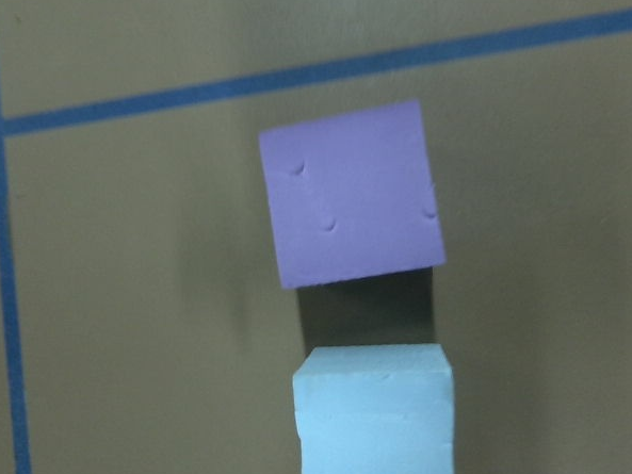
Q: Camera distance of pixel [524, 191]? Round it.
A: Roughly 23cm.
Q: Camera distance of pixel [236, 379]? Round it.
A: Roughly 25cm.
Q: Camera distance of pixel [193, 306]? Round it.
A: Roughly 25cm.
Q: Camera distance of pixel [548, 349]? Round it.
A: Roughly 23cm.
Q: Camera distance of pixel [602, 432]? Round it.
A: Roughly 22cm.
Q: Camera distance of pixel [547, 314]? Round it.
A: Roughly 23cm.
